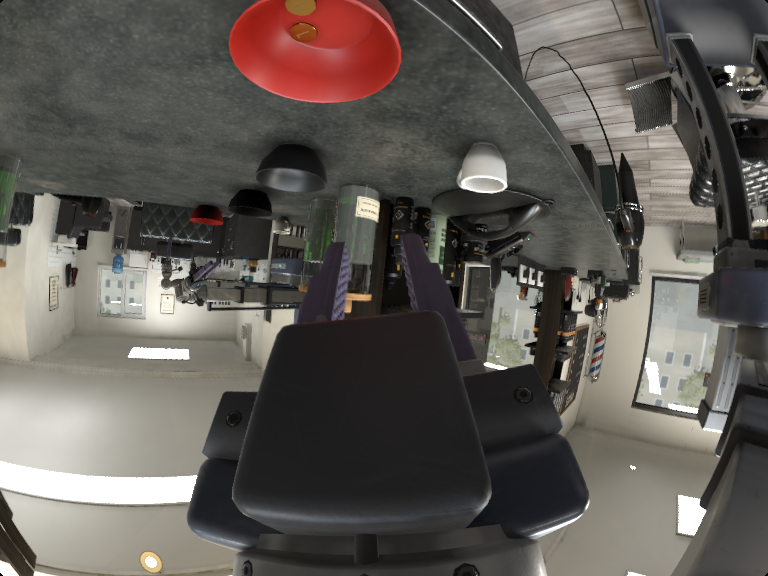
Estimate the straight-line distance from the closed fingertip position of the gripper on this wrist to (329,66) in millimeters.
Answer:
174

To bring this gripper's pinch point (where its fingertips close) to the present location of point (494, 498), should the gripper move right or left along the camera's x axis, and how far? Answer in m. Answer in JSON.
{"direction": "right", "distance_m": 0.025}

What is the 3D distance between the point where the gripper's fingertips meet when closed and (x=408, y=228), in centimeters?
47.5

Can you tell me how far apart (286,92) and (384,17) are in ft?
0.37

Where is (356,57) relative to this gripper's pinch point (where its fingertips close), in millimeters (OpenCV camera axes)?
(-17, -168, 16)

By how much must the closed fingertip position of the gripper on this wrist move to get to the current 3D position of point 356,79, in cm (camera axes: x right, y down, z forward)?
(-1.7, -15.0, 2.6)

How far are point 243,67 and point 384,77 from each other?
0.352ft

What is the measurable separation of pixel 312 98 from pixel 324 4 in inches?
3.32

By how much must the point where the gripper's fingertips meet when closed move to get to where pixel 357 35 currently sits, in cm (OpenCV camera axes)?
(-1.6, -17.8, -0.1)

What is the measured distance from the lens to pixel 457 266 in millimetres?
832

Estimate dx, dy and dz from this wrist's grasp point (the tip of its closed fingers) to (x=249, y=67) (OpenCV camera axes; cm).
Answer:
(-9.7, -14.6, -1.0)

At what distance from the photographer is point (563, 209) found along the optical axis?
1.720 feet

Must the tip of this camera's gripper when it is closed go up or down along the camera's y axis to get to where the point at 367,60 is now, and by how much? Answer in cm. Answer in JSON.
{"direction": "up", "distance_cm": 16.1}

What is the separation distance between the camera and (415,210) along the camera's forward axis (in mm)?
701

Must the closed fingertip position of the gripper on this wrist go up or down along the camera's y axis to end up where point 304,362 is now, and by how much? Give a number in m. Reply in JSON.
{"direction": "down", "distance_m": 0.034}

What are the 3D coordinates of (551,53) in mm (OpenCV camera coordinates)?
(732, -1025, 808)

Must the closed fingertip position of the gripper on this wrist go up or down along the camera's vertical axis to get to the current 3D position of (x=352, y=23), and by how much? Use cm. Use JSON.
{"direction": "up", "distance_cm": 17.8}

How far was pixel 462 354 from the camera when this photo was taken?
8.2 centimetres

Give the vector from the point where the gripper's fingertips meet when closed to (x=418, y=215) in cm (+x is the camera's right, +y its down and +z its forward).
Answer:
(9.1, -15.7, 52.5)

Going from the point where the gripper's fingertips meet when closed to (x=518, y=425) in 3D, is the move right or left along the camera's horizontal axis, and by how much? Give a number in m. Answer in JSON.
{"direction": "right", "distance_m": 0.033}
